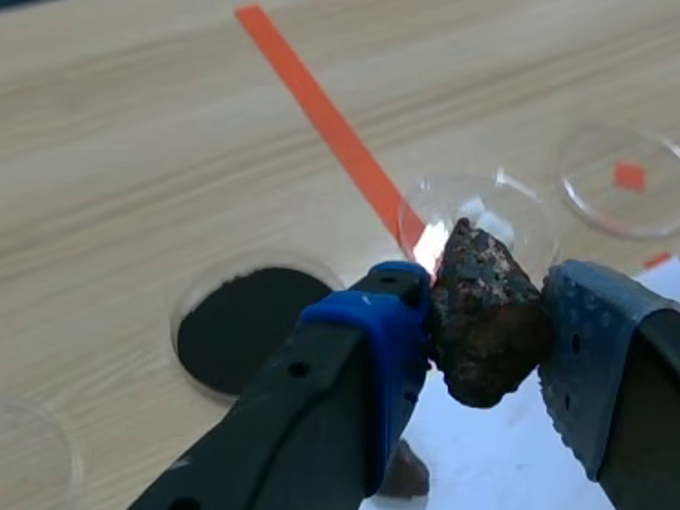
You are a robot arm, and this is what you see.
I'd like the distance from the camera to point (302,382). 10.0cm
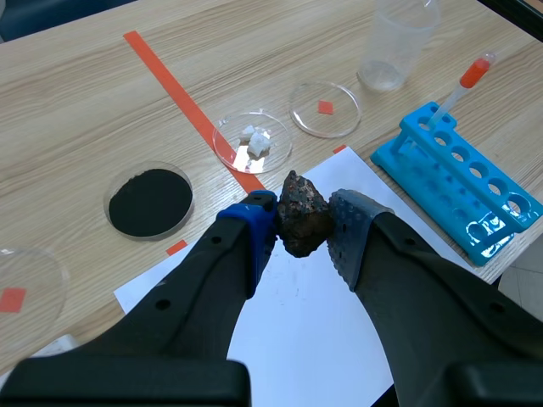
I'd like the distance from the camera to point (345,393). 27.3cm
